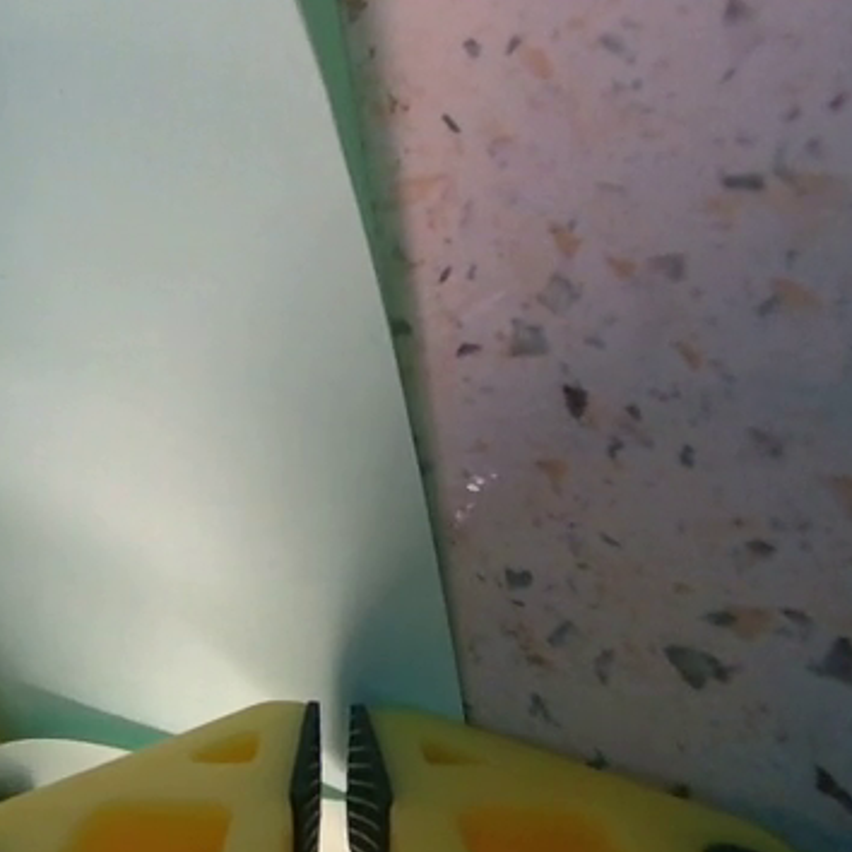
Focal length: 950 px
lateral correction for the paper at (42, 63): Left
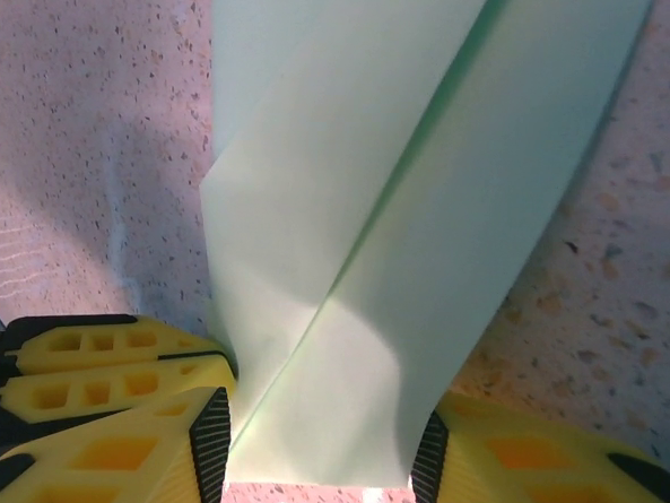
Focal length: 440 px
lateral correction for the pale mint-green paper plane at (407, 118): Right
